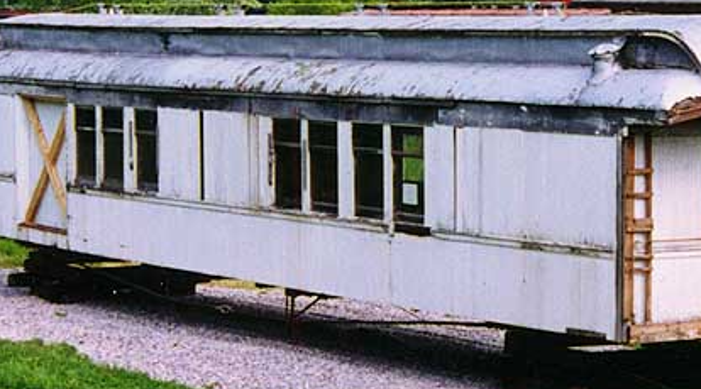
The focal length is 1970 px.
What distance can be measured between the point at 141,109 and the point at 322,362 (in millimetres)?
4467

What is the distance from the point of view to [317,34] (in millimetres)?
20192

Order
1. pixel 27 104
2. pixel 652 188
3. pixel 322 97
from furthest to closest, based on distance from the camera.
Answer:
pixel 27 104 > pixel 322 97 > pixel 652 188

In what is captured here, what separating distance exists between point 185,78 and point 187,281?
346 cm

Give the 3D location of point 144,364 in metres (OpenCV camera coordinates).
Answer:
(-1.96, 1.63, 18.89)

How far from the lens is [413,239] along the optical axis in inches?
729

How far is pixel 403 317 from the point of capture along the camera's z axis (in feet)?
72.6

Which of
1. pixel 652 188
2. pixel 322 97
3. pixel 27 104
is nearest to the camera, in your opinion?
pixel 652 188

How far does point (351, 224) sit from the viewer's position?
63.0 ft

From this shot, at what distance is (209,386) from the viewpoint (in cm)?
1762

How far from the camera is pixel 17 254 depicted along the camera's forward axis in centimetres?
2749

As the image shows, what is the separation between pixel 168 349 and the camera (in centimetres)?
1997

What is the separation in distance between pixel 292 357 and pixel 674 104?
534 centimetres

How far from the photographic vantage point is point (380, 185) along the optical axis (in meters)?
19.0

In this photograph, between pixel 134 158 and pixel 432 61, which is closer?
pixel 432 61

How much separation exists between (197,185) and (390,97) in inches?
141

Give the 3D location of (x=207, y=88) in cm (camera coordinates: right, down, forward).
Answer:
(-152, -112, 2094)

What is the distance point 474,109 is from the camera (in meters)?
17.7

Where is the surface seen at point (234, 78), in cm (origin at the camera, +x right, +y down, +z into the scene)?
(-121, -121, 2068)

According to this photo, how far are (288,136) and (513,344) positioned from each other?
378cm

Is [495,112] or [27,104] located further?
[27,104]

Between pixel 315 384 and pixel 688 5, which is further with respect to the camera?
pixel 688 5

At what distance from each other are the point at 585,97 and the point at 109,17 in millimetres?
9292
